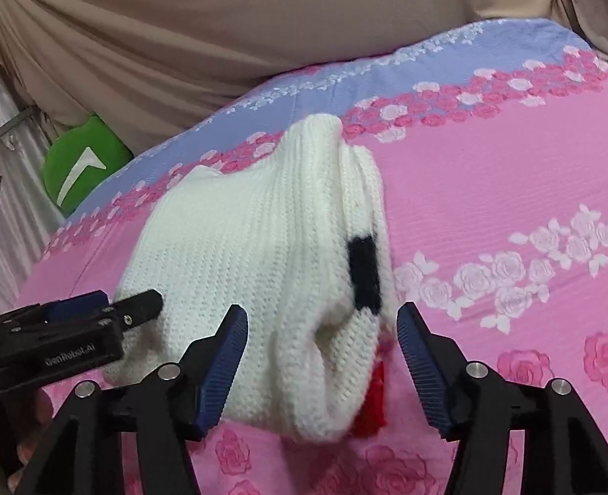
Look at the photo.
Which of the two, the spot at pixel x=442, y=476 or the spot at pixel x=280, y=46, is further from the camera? The spot at pixel x=280, y=46
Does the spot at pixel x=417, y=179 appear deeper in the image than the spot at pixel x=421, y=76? No
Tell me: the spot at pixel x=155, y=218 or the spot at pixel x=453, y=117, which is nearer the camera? The spot at pixel x=155, y=218
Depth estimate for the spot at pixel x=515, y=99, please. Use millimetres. 267 millimeters
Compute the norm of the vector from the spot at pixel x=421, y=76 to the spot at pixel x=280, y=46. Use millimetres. 315 millimeters
